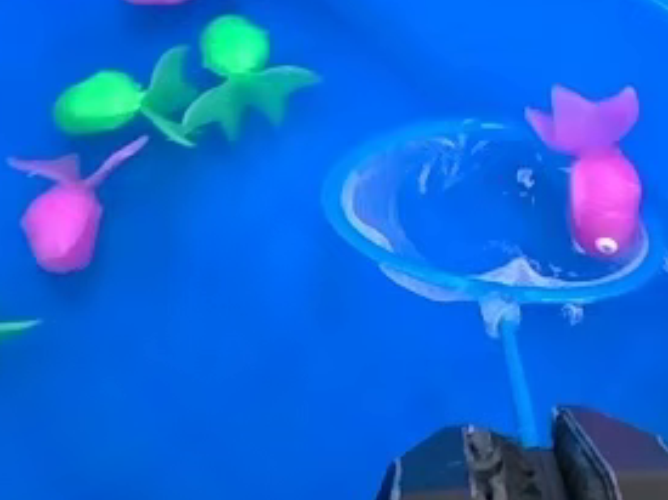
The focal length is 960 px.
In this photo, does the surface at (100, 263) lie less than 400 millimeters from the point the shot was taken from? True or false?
True.
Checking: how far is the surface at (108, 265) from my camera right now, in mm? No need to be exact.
~241 millimeters.
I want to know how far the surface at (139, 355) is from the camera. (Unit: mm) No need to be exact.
~225 millimeters.
